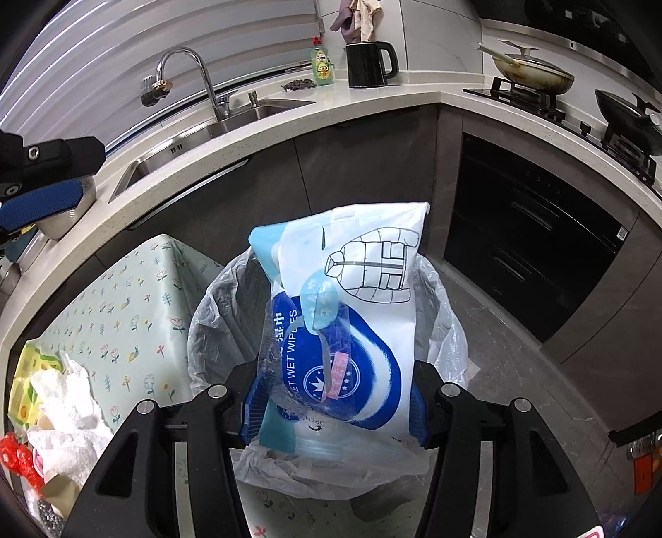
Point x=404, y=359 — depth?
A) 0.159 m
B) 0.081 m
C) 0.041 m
B

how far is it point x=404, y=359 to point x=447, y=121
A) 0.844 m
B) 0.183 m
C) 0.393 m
A

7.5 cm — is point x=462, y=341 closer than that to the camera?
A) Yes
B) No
B

